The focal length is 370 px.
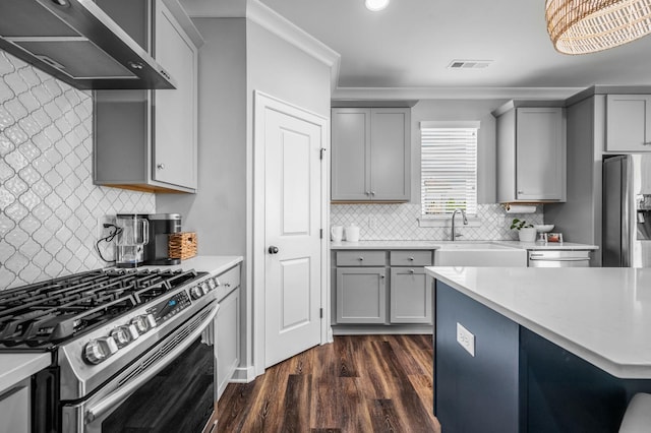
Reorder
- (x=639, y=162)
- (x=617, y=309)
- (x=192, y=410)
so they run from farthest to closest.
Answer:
1. (x=639, y=162)
2. (x=192, y=410)
3. (x=617, y=309)

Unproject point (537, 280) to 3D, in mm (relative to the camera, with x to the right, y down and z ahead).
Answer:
(915, 274, 1602)

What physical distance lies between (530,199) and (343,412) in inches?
121

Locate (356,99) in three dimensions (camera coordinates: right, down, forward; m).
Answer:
(0.34, -1.28, 4.04)

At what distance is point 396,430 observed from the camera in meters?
2.04

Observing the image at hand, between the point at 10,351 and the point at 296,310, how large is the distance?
240 cm

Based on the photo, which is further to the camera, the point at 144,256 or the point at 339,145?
the point at 339,145

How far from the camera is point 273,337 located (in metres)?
2.89

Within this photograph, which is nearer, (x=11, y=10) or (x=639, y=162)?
(x=11, y=10)

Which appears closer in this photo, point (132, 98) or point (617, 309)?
point (617, 309)

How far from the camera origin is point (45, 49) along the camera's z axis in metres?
1.44

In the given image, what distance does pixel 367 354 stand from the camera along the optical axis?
3203 mm

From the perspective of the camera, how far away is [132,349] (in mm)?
1086

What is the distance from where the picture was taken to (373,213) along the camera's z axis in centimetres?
438

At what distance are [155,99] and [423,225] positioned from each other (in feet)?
10.6

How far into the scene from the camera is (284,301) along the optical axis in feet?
9.83

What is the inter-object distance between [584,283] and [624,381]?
460 millimetres

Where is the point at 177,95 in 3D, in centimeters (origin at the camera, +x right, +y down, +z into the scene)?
(-93, -76, 233)

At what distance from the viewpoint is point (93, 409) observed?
908 millimetres

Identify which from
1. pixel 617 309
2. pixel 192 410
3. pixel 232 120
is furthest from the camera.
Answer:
pixel 232 120

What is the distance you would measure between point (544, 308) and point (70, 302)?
147 cm

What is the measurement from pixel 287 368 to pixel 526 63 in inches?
143

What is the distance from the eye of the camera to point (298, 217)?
3.12 m
